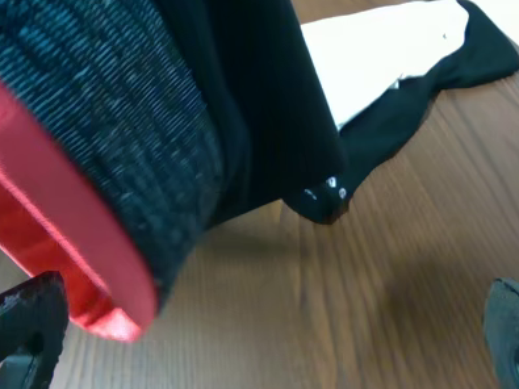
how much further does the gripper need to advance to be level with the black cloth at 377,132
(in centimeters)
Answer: 33.2cm.
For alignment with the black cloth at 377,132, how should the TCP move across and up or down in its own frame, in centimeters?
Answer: 10.1cm to the right, then 8.8cm down.
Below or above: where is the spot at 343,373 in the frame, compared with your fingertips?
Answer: Below.
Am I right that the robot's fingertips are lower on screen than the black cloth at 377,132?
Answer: Yes.
